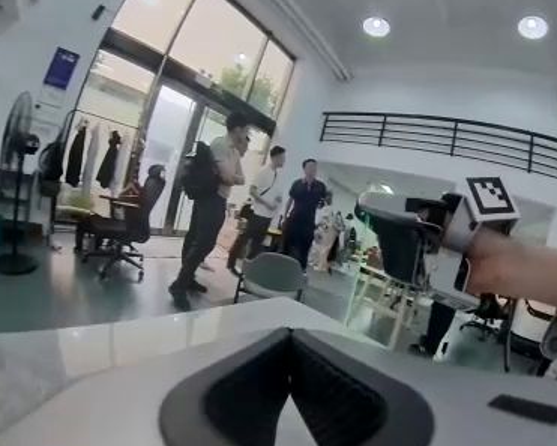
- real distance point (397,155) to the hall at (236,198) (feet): 11.0
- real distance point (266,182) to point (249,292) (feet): 5.2
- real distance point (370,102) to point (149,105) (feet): 15.0
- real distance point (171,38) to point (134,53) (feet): 2.1
